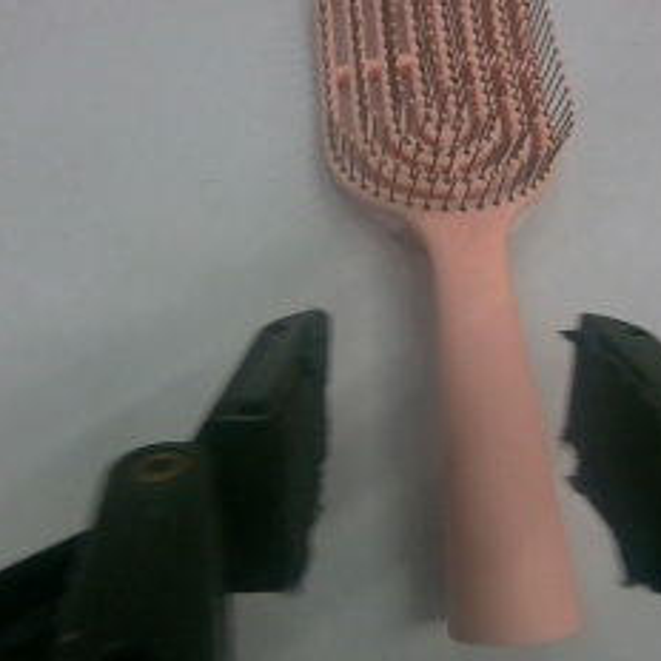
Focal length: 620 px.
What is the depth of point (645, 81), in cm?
21.0
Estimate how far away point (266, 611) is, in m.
0.156
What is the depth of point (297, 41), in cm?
20.6
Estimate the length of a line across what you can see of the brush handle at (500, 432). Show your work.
Actual size ≈ 10.3 cm
Edges: (485, 218), (516, 641)
Size in the image = √((516 - 485)² + (641 - 218)²) = 424 px
